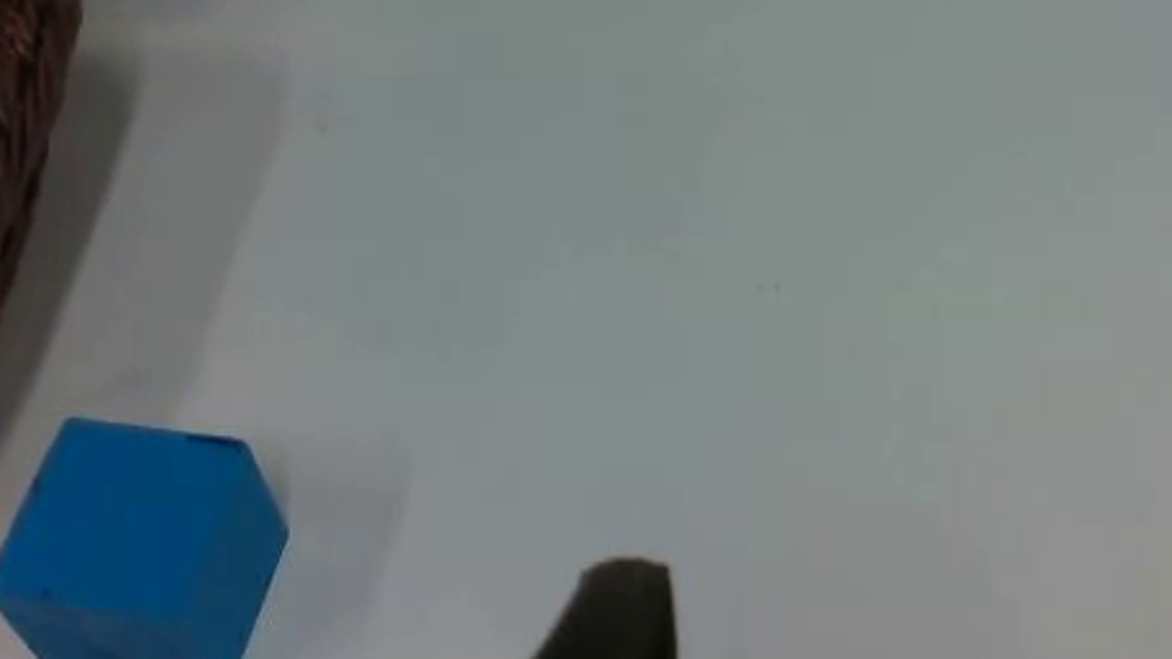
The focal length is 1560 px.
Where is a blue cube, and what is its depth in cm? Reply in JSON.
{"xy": [139, 555], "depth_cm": 38.2}
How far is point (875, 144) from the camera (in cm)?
52.6
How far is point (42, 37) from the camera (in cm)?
46.9
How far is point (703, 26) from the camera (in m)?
0.565
